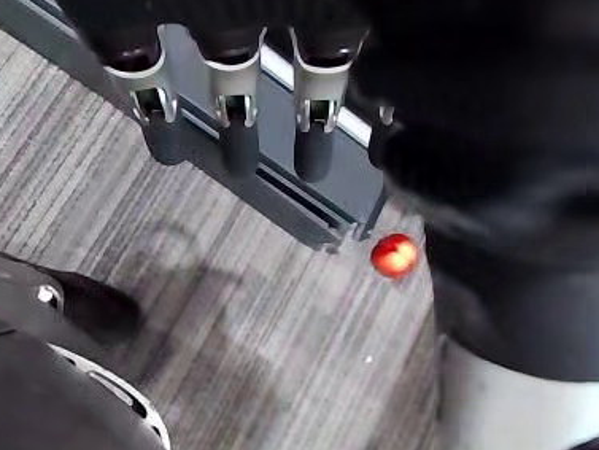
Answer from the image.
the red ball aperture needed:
58 mm
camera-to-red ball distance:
626 mm
